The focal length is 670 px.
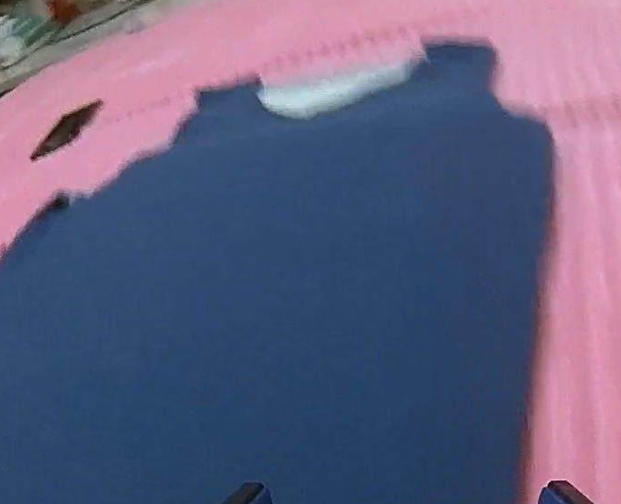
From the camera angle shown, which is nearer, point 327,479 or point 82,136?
point 327,479

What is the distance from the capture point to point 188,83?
856 mm

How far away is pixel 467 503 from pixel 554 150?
0.853 ft

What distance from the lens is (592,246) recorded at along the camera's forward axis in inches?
12.17

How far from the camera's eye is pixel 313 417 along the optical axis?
10.80 inches

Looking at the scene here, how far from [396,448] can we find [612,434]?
81 millimetres

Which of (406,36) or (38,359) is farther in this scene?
(406,36)

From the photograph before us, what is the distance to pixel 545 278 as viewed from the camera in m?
0.30

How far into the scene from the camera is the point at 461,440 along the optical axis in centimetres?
23.8

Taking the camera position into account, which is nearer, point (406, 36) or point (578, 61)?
point (578, 61)

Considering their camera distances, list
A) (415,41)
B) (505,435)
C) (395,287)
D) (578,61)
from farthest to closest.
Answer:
(415,41) → (578,61) → (395,287) → (505,435)

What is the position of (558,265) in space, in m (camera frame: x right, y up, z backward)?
(0.118, -0.005, -0.306)

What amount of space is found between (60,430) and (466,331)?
8.35 inches

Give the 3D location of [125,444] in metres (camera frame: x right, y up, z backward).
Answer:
(-0.089, -0.088, -0.301)

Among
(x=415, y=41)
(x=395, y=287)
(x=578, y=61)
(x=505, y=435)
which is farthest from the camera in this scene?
(x=415, y=41)

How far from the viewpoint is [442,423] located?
9.77 inches

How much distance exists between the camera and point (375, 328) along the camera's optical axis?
0.31 m

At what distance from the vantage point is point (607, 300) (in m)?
0.27

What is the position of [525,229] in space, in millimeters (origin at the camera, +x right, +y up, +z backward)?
(111, 13, -337)

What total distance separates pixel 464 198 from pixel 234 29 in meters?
0.80

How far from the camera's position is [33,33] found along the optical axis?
2.14 m

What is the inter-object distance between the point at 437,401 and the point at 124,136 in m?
0.60

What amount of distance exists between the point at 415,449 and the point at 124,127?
2.144ft
